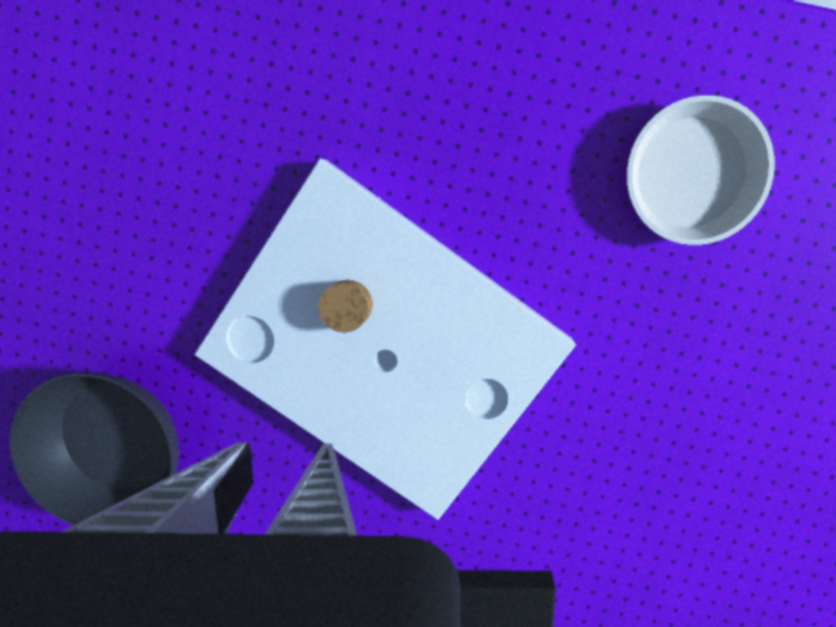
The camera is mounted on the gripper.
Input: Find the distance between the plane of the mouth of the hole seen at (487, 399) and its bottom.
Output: 0.5 centimetres.
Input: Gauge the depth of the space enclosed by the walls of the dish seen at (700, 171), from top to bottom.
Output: 1.2 centimetres.
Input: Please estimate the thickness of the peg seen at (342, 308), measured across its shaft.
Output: 2.1 centimetres.
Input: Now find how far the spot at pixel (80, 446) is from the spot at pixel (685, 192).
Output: 30.3 centimetres.
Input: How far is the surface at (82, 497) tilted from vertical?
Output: 26 deg.
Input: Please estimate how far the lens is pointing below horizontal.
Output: 79 deg.
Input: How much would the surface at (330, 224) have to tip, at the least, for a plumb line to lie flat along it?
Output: 90 deg.
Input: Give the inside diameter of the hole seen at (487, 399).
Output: 1.9 centimetres.
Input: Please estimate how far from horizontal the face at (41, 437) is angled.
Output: 64 deg.
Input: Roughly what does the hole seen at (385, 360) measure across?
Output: 1.1 centimetres.
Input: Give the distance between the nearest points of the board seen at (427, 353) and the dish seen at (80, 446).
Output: 2.7 centimetres.
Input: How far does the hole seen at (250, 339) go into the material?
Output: 0.3 centimetres.
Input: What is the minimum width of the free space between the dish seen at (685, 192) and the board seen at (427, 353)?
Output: 5.7 centimetres.
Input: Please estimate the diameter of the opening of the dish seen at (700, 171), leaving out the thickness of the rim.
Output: 5.5 centimetres.
